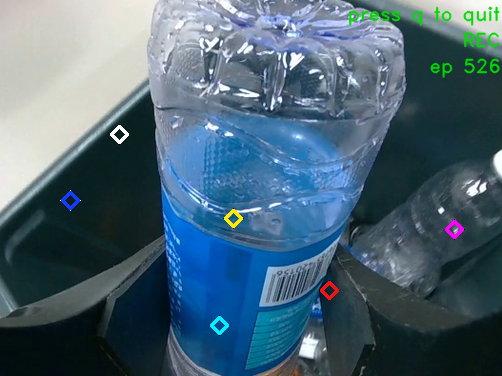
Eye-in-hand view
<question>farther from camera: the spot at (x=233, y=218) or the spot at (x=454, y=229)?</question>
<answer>The spot at (x=454, y=229)</answer>
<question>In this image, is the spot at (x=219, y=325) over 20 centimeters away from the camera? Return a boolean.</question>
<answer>False</answer>
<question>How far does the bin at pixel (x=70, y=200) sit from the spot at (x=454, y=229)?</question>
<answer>28.1 centimeters</answer>
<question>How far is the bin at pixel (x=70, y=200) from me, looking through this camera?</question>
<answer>26.7 centimeters</answer>
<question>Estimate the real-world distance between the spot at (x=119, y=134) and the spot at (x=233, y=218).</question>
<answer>20.7 centimeters</answer>
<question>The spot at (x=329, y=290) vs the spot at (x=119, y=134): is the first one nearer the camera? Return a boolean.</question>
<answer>True</answer>
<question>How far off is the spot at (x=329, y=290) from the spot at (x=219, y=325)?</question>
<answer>3.5 centimeters</answer>
